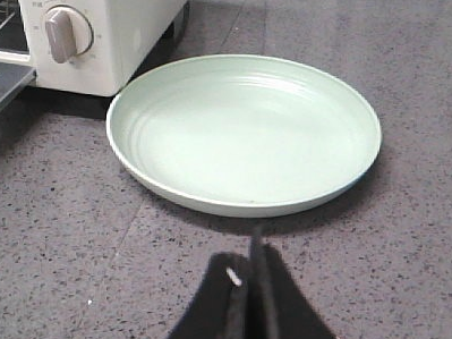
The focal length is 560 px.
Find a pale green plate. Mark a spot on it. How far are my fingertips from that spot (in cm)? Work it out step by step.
Where the fingertips would meet: pixel (249, 294), depth ≈ 11.7 cm
Pale green plate: pixel (245, 133), depth ≈ 43.0 cm
Ahead = object depth - fingertip depth = 43.0 - 11.7 = 31.3 cm
Right of the fingertips ≈ 0.5 cm
Down from the fingertips ≈ -3.8 cm
Straight-line distance = √(ahead² + right² + down²) = √(31.3² + 0.5² + (-3.8)²) = 31.5 cm
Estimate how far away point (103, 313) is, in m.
0.294
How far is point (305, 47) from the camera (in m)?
0.566
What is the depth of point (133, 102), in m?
0.426
